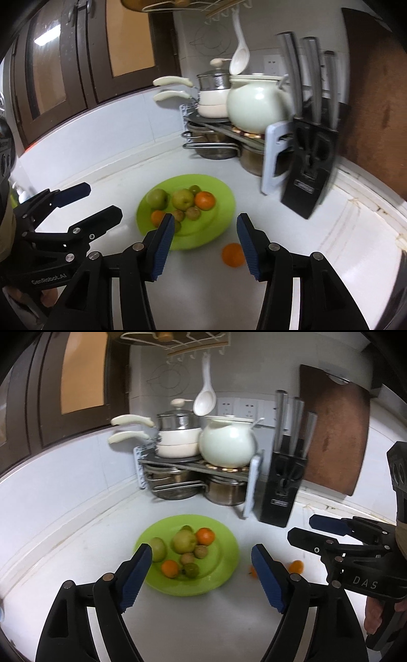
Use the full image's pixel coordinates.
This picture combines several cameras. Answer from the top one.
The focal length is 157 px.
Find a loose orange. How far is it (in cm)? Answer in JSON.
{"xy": [233, 254], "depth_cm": 21.3}
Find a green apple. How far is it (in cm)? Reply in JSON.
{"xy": [183, 198], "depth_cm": 31.5}
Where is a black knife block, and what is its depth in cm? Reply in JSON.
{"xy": [311, 163], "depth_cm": 22.6}
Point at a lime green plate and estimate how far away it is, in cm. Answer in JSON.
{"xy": [218, 202], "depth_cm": 33.6}
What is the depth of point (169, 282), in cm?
21.0
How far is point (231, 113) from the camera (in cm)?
32.5
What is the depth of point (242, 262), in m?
0.211
